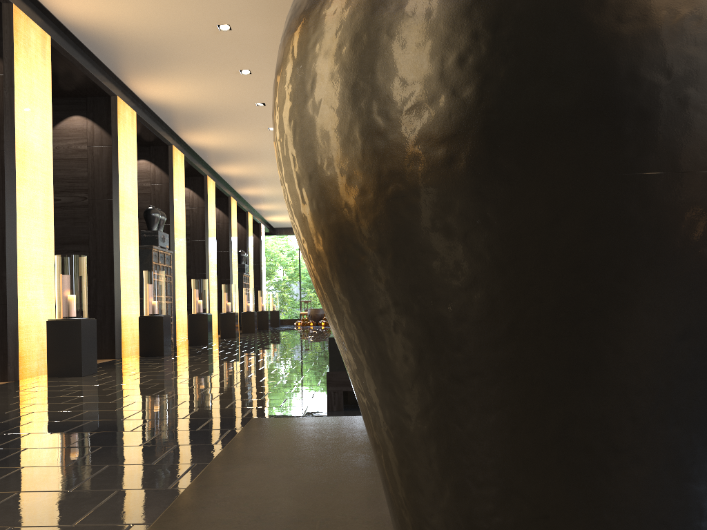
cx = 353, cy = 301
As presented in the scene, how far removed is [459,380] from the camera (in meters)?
0.25

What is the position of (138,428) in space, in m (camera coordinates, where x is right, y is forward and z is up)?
(-1.32, 3.76, -0.79)

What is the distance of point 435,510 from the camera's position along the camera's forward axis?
283mm

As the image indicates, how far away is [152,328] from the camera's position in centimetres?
988

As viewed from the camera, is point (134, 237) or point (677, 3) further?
point (134, 237)

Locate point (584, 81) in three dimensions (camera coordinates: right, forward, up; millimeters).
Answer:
(76, 200, 72)

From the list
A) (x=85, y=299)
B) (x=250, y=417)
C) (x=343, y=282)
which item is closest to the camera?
(x=343, y=282)

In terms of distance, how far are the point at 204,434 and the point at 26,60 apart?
574 centimetres

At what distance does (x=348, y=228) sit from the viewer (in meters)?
0.26

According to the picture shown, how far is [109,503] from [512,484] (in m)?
2.37

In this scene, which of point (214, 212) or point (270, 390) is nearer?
point (270, 390)

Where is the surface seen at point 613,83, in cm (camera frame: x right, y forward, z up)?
(8, 20, 7)

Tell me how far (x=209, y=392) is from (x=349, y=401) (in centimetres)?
142

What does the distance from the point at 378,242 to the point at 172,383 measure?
20.3ft

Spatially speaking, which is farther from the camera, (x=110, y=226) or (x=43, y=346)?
(x=110, y=226)

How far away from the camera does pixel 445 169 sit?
223 mm

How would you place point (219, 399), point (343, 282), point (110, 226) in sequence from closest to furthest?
point (343, 282) → point (219, 399) → point (110, 226)

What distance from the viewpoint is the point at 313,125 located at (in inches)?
10.4

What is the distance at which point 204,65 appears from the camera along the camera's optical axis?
912 centimetres

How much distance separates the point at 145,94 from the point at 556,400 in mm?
11230

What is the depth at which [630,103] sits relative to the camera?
7.8 inches

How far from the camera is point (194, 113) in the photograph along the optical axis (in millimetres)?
11342

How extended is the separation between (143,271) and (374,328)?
10315mm
